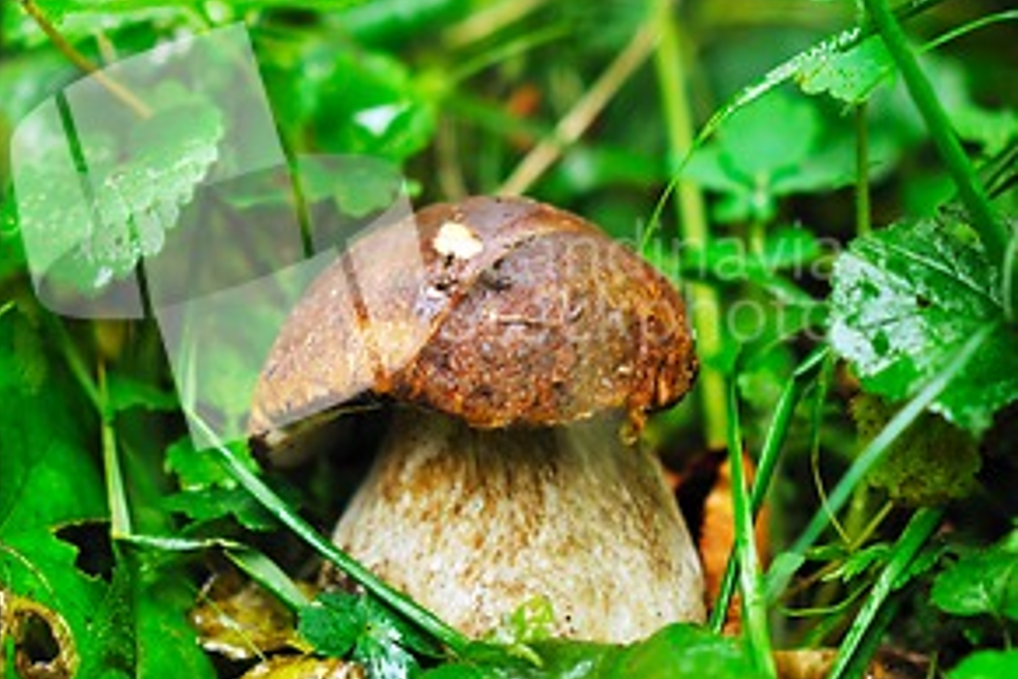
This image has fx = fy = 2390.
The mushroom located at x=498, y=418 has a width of 7.7 cm.
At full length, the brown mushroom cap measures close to 7.5 cm.
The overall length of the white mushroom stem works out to 6.6 cm.
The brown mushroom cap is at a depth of 42.2 cm.
